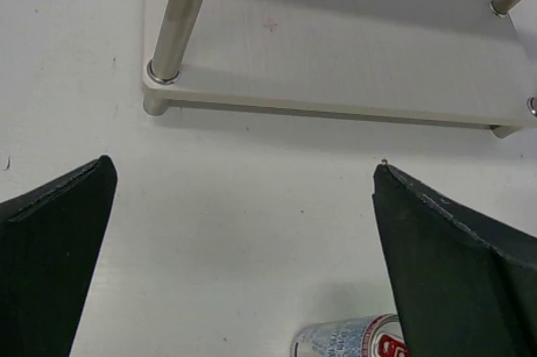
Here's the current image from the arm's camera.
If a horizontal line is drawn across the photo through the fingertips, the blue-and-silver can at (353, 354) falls below it.
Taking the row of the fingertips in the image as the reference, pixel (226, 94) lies above it.
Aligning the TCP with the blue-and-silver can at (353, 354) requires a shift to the right.
